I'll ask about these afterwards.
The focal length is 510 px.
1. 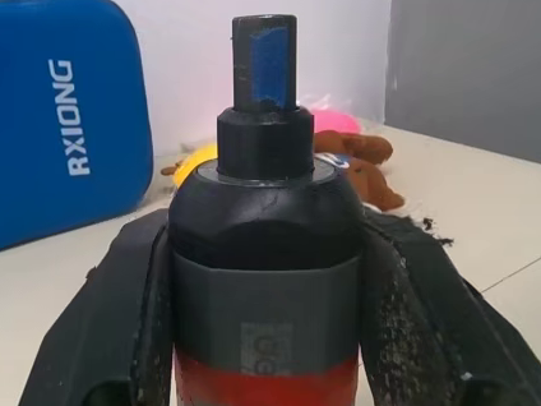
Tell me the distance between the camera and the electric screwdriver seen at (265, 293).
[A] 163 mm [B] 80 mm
B
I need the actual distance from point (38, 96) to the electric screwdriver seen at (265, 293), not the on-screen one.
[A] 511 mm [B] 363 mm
B
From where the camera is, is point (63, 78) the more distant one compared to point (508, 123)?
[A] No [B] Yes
A
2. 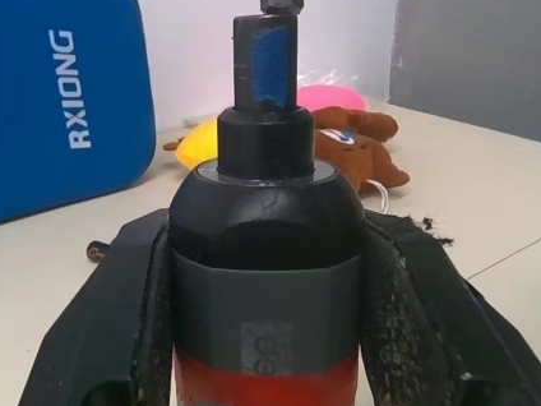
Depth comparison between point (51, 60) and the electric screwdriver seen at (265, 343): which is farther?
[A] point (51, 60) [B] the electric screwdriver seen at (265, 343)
A
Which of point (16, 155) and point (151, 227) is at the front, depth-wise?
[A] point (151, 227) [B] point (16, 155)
A
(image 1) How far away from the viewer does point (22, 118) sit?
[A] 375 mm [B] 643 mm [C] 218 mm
A
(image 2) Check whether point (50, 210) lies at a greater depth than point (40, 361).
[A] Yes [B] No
A
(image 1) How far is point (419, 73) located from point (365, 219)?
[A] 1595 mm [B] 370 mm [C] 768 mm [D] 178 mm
C
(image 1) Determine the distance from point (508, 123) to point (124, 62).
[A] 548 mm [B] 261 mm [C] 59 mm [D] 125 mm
A
